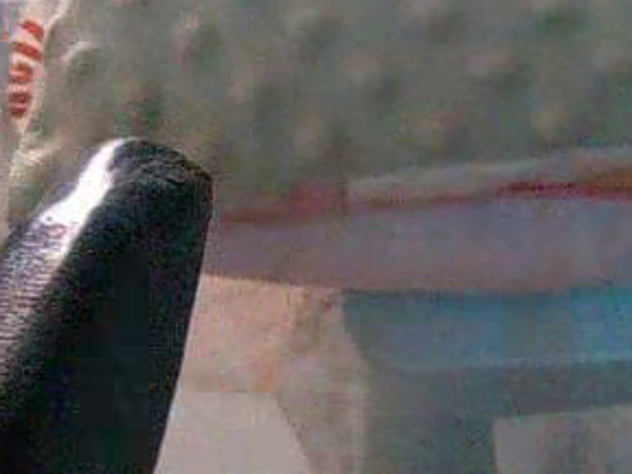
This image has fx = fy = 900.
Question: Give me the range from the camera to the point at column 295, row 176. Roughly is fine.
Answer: about 7 inches

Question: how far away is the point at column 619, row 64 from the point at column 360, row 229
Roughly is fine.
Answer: about 3 inches

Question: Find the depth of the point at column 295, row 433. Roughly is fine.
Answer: about 22 inches

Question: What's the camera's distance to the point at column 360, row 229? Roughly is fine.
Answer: about 8 inches

